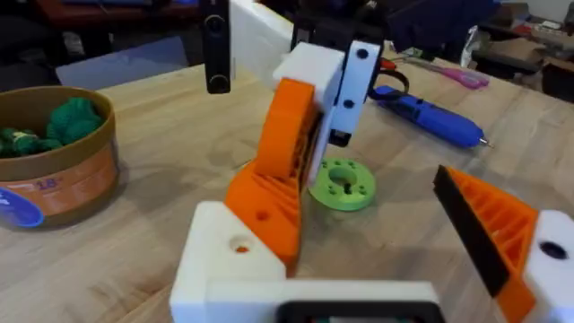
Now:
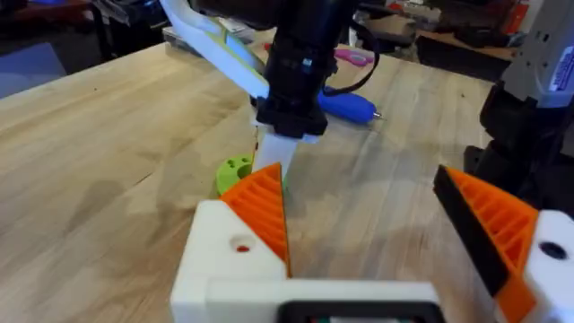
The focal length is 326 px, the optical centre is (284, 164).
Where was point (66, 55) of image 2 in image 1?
[188, 49]
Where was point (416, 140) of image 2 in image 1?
[527, 175]
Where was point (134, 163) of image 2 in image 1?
[238, 148]
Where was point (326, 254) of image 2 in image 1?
[405, 269]
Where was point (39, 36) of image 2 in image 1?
[172, 30]
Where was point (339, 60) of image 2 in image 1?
[449, 80]
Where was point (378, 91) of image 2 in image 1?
[489, 116]
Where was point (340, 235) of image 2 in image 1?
[423, 255]
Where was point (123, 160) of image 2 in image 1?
[230, 143]
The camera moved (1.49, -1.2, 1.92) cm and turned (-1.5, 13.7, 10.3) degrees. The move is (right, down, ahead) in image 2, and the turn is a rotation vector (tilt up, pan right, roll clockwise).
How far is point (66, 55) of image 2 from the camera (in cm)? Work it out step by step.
In image 1: (188, 49)
Lens distortion: small
Without the rotation = (188, 49) rotated by (1.5, -13.7, -10.3) degrees = (70, 54)
Parallax in x = 70 - 66 = 4 px, too small to triangulate
Depth by eye ≈ 264.1 cm
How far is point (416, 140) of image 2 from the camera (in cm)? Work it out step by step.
In image 1: (527, 175)
Lens distortion: small
Without the rotation = (527, 175) rotated by (1.5, -13.7, -10.3) degrees = (421, 134)
Parallax in y = 134 - 140 = -6 px, too small to triangulate
Depth by eye ≈ 56.6 cm
